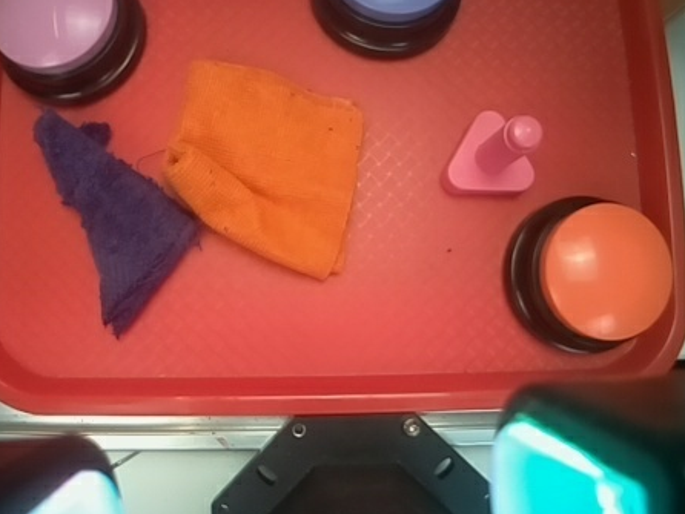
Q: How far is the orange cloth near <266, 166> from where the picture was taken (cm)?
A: 27.2 cm.
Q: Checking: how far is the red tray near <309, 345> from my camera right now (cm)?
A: 28.7 cm.
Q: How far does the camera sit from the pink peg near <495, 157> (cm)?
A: 26.5 cm.
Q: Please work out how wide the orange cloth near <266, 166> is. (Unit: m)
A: 0.101 m.
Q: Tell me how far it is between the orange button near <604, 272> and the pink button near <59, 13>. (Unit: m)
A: 0.317 m.
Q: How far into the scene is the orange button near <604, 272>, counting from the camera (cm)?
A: 25.3 cm.
